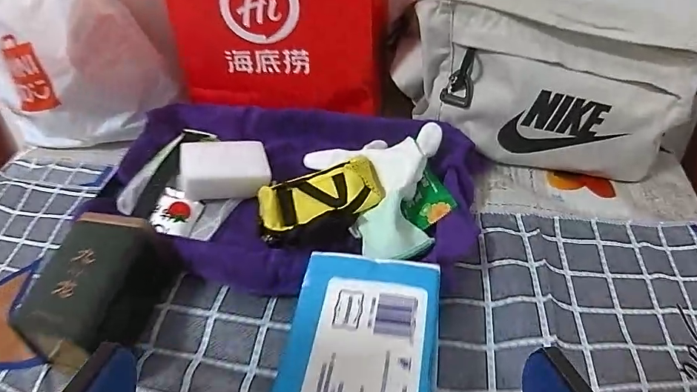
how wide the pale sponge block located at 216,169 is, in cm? 5.4
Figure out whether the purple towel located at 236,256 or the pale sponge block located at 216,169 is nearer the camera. purple towel
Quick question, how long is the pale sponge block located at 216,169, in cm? 8.2
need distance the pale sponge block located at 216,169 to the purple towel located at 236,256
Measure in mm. 105
